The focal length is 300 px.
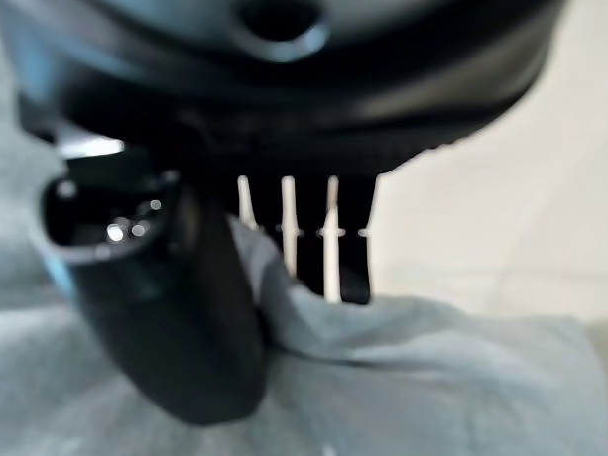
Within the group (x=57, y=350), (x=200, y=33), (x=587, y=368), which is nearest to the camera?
(x=200, y=33)

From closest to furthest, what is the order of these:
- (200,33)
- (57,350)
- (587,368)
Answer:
1. (200,33)
2. (57,350)
3. (587,368)

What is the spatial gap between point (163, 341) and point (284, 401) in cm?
4.2

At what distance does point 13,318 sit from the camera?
0.303ft

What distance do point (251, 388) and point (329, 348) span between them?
2.5 cm

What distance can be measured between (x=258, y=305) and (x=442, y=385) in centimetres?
7.7

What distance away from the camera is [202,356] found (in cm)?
6.8

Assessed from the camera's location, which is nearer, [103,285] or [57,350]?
[103,285]

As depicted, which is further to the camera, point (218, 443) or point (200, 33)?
point (218, 443)

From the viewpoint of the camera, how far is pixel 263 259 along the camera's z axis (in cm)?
9.0

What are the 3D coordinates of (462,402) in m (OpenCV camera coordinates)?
(0.059, 0.065, 0.108)

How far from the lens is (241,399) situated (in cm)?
7.9

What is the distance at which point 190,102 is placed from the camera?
51 mm

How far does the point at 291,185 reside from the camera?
0.109m

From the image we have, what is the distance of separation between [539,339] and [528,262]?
211 millimetres

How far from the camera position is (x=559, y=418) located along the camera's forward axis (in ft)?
0.370

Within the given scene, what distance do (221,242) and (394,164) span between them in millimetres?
48

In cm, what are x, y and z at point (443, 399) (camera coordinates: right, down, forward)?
(5.1, 6.3, 10.6)

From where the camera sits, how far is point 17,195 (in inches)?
3.77

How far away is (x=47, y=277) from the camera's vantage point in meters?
0.091

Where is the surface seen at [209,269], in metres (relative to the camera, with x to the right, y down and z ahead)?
(-0.020, 0.009, 0.065)

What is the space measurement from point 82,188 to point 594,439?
193 mm

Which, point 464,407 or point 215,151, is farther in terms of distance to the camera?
point 464,407
